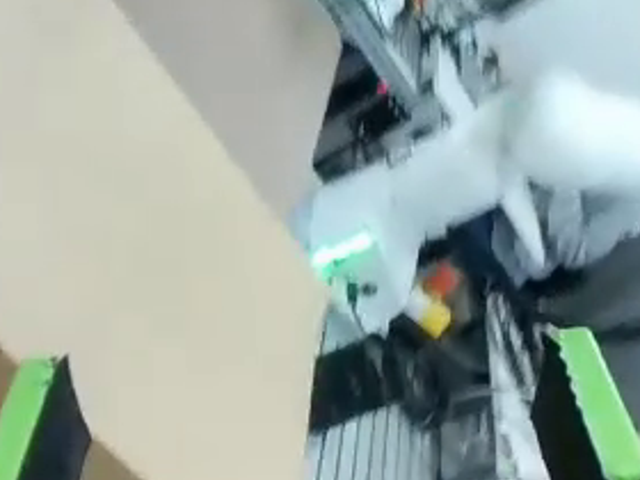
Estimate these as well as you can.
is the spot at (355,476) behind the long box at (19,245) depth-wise Yes
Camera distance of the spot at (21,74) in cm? Around 30.5 cm.
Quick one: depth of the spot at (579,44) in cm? Estimated at 332.8 cm.
